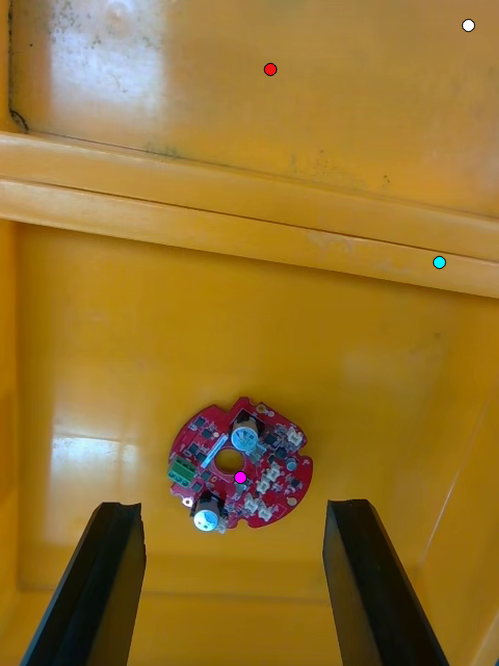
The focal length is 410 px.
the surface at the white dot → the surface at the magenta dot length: 278 mm.
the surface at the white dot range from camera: 199 mm.
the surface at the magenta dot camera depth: 265 mm.
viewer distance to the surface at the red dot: 199 mm.
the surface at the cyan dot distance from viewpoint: 170 mm.
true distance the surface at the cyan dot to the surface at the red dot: 124 mm.
